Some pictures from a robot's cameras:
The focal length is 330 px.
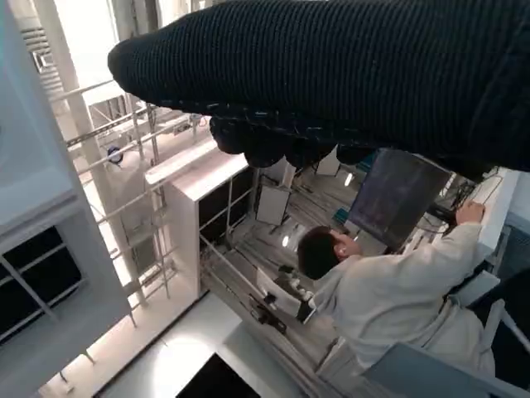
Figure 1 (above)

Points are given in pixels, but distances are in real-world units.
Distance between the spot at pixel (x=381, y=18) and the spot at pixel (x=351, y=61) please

~0.8 cm

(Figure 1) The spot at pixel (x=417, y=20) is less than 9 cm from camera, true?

yes

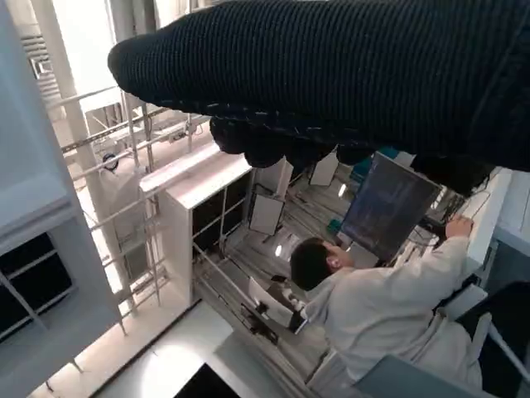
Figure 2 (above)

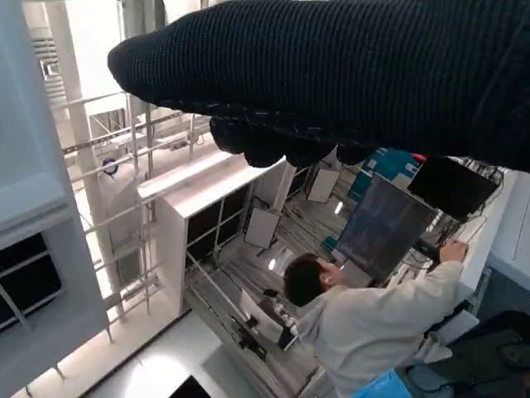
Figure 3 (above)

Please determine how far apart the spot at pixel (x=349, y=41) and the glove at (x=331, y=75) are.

~0.7 cm

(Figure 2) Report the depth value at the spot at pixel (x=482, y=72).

~5.2 cm

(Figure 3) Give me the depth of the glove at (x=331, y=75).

~6.4 cm

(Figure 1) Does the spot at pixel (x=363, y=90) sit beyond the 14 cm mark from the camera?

no

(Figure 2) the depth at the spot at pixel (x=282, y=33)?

~6.4 cm

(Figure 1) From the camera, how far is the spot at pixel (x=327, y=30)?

~6.1 cm

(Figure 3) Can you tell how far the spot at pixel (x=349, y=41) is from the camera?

~6.2 cm

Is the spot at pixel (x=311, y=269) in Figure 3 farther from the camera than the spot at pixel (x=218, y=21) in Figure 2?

yes

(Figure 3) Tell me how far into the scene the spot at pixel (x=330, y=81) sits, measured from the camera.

~6.5 cm

